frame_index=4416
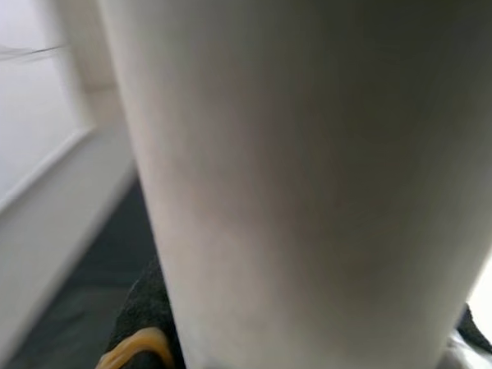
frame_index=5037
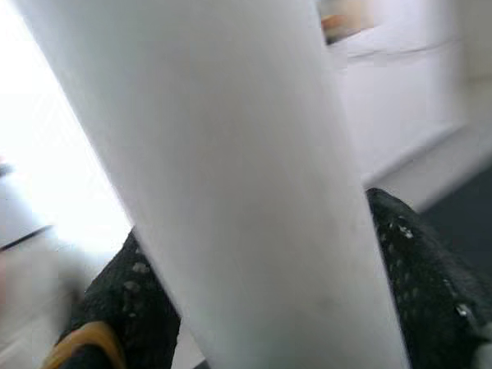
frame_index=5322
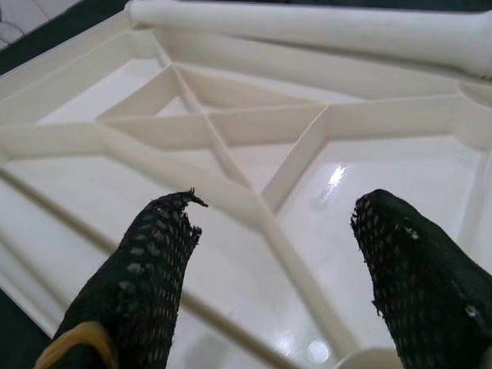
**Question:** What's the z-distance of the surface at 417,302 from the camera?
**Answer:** 2.6 inches

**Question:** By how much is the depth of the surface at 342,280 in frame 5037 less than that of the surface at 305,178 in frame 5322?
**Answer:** 5.0 inches

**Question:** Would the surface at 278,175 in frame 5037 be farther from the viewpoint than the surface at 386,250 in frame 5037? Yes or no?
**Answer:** no

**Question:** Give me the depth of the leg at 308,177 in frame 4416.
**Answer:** 1.7 inches

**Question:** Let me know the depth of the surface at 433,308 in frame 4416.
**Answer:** 2.2 inches

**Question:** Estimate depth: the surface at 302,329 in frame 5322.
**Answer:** 5.0 inches

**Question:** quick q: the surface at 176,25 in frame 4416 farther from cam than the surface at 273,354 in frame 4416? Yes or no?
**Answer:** no

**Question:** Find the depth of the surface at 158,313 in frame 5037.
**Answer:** 2.6 inches

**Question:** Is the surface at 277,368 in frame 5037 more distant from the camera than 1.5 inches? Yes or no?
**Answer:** yes

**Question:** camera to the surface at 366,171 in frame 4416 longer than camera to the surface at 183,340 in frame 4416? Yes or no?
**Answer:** no

